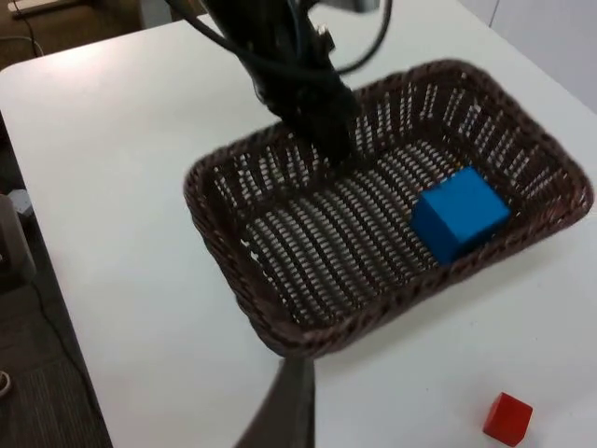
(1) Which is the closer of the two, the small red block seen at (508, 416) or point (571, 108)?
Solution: The small red block seen at (508, 416).
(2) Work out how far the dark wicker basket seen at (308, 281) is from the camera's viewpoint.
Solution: Approx. 22.3 inches.
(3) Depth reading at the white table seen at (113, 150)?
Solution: Approx. 26.9 inches.
